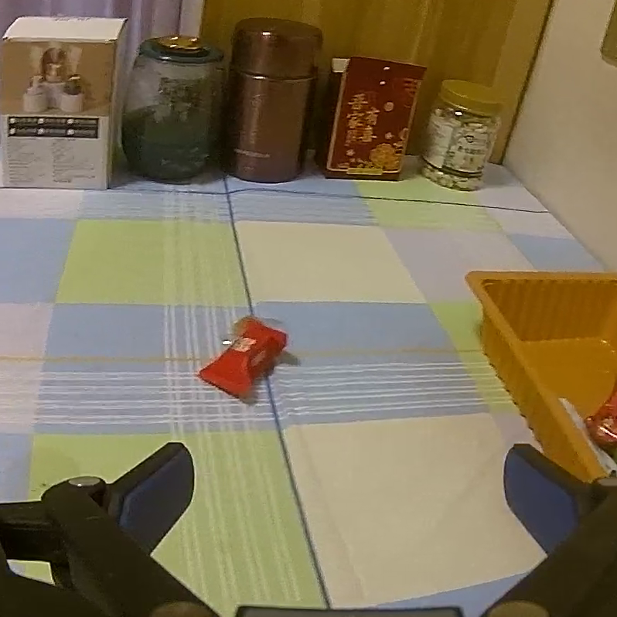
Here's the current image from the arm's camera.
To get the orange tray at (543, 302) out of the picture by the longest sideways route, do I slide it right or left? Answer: left
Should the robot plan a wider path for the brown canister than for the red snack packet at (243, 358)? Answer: yes
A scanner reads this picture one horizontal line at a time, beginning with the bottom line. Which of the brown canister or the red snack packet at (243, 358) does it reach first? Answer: the red snack packet
